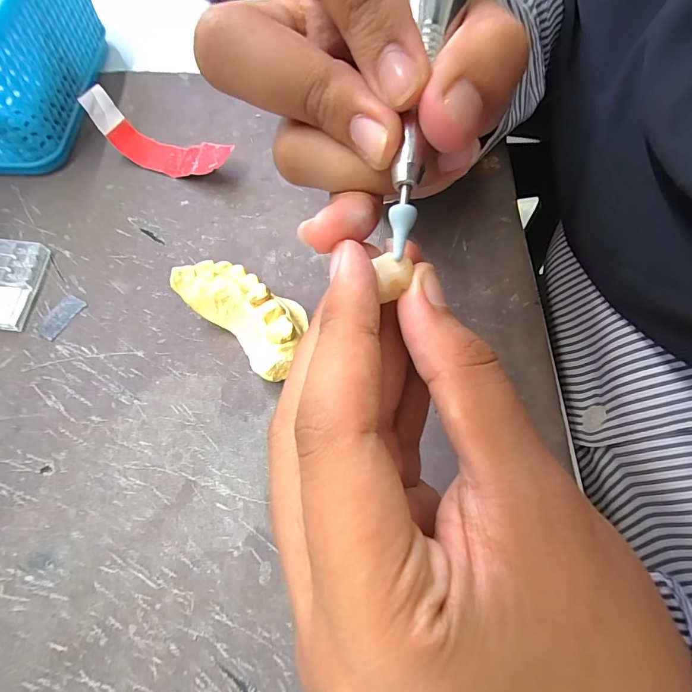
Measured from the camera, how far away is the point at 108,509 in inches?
6.42

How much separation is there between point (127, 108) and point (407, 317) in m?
0.254

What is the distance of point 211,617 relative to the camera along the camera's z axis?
15.1 cm

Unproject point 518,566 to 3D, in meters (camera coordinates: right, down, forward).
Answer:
(0.032, 0.040, 0.074)

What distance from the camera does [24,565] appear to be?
0.154m

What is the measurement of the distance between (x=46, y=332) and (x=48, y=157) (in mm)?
101

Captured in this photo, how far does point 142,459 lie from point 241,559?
59 mm

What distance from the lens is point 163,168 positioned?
0.752 ft

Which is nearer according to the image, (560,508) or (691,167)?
(560,508)

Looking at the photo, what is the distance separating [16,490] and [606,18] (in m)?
0.336

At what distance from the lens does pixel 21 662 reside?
143 millimetres

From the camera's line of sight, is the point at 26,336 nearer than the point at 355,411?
No

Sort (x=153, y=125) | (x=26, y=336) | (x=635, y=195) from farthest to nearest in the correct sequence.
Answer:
1. (x=153, y=125)
2. (x=26, y=336)
3. (x=635, y=195)

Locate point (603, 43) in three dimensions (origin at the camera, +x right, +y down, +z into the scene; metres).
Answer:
(0.124, -0.146, 0.195)

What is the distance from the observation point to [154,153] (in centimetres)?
23.3

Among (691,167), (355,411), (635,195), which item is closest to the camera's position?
(355,411)

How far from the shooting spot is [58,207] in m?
0.217

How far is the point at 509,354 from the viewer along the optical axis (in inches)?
7.80

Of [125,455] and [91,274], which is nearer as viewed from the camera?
[125,455]

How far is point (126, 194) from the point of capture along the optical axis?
0.222 meters

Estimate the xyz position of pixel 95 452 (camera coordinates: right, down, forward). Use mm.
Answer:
(-106, 45, 171)

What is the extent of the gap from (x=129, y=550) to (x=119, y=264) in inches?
5.25

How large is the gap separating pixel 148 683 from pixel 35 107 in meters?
0.261
